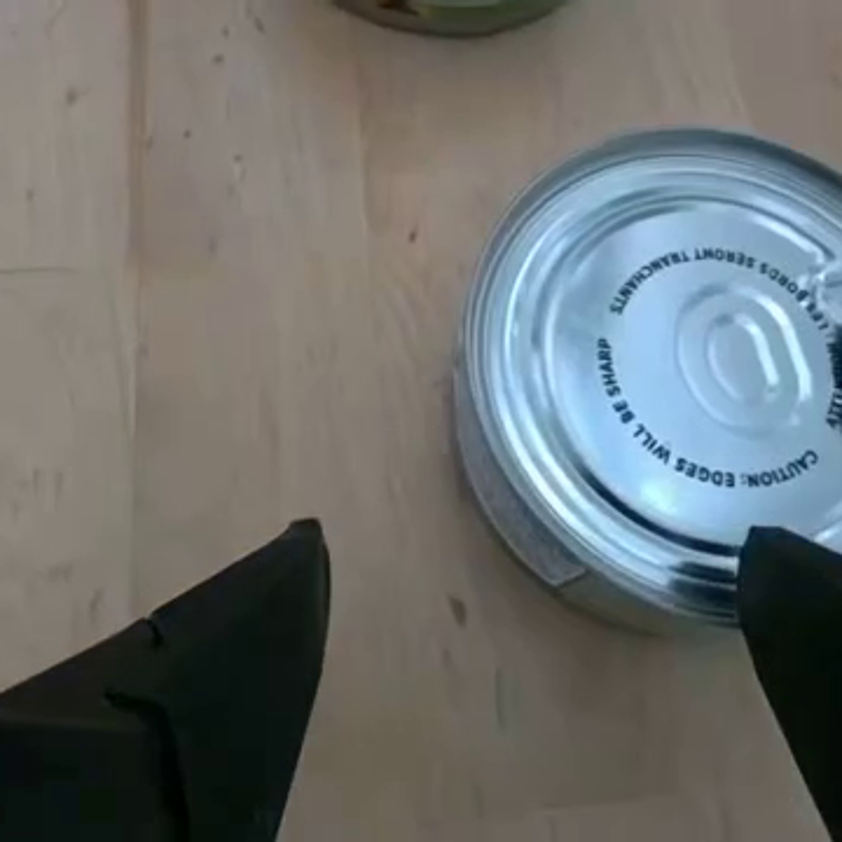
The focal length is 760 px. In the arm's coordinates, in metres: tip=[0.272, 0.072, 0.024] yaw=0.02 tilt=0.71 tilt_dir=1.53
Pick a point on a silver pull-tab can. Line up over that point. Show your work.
Silver pull-tab can: at (723, 384)
Going straight down, the gripper lands at: (524, 564)
Gap right in the image: about 0.028 m
Gap up in the image: about 0.024 m
Image right, in the arm's axes = (cos(yaw), sin(yaw)) = (cos(0.02), sin(0.02)) = (1.000, 0.020)
Image up, in the arm's axes = (-sin(yaw), cos(yaw)) = (-0.020, 1.000)
Move = gap right * image right + gap up * image up = 0.028 * (1.000, 0.020) + 0.024 * (-0.020, 1.000) = (0.028, 0.025) m
Target = tip + move = (0.272, 0.072) + (0.028, 0.025) = (0.300, 0.097) m
Length of the move = sqrt(0.028^2 + 0.025^2) = 0.038 m
Already lined up (within 0.02 m)? 0.038 >= 0.02, so no
